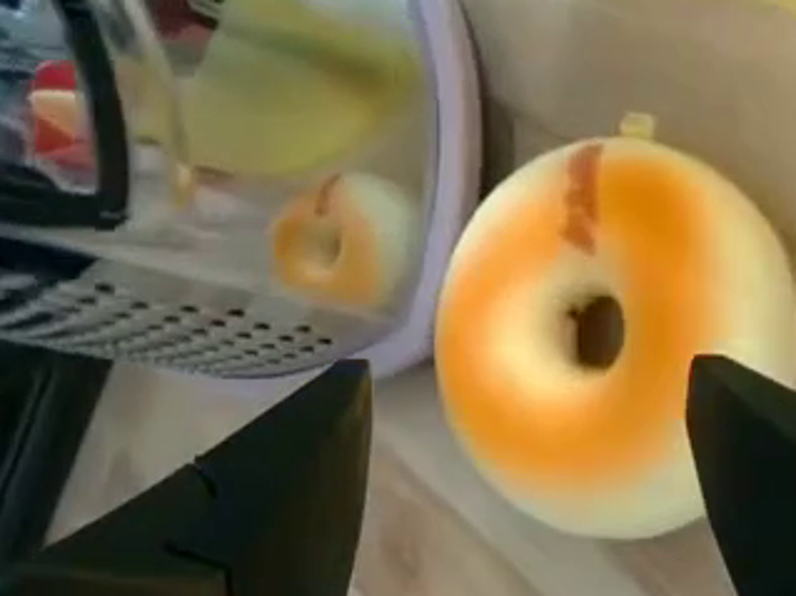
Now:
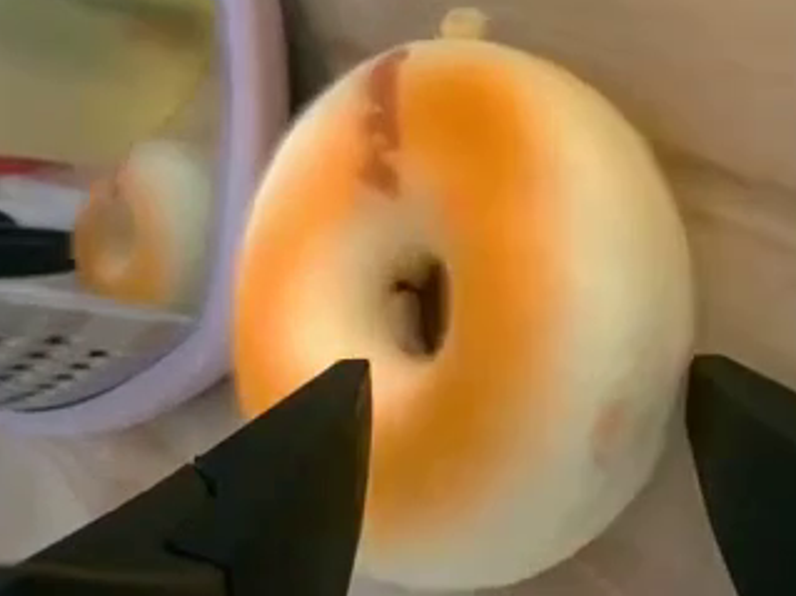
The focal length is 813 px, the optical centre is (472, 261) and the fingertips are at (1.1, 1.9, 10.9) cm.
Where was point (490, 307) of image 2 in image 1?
[658, 341]
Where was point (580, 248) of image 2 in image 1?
[731, 306]
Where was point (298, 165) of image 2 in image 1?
[508, 220]
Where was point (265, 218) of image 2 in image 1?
[478, 256]
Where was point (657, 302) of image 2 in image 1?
[780, 350]
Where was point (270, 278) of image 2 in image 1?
[477, 301]
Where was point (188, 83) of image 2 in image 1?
[368, 122]
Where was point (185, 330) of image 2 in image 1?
[381, 325]
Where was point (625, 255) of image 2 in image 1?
[762, 315]
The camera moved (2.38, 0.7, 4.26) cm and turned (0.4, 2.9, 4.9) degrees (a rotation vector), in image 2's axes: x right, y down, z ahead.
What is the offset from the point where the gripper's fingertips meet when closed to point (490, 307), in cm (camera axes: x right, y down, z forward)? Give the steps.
In image 1: (658, 341)
Lens distortion: small
Without the rotation = (658, 341) rotated by (-0.4, -2.9, -4.9) degrees = (622, 332)
Parallax in x = 622 - 490 = 132 px
Pixels from centre = 622 - 472 = 150 px
Depth = (focal length · move right - pixels from centre · move ahead) / parallax = (813 · 2.38 - 150 · 4.26) / 132 = (1934.94 - 639) / 132 = 1295.94 / 132 = 9.8 cm
Right of the camera = (x - centre x) · depth / focal length = (490 - 472) · 9.8 / 813 = 0.2 cm
Down from the camera = (y - centre y) · depth / focal length = (307 - 261) · 9.8 / 813 = 0.6 cm
Offset = (right, down, depth) - fingertips = (0.2, 0.6, 9.8) - (1.1, 1.9, 10.9) = (-0.9, -1.3, -1.1) cm
Is that point where the fingertips would close? maybe
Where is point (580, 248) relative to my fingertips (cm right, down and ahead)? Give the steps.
In image 1: (731, 306)
Lens distortion: small
Without the rotation = (731, 306) rotated by (-0.4, -2.9, -4.9) degrees = (690, 291)
Parallax in x = 690 - 580 = 110 px
Pixels from centre = 690 - 472 = 218 px
Depth = (focal length · move right - pixels from centre · move ahead) / parallax = (813 · 2.38 - 218 · 4.26) / 110 = (1934.94 - 928.68) / 110 = 1006.26 / 110 = 9.1 cm
Right of the camera = (x - centre x) · depth / focal length = (580 - 472) · 9.1 / 813 = 1.2 cm
Down from the camera = (y - centre y) · depth / focal length = (248 - 261) · 9.1 / 813 = -0.1 cm
Offset = (right, down, depth) - fingertips = (1.2, -0.1, 9.1) - (1.1, 1.9, 10.9) = (0.1, -2.0, -1.8) cm
Is that point where the fingertips would close? no
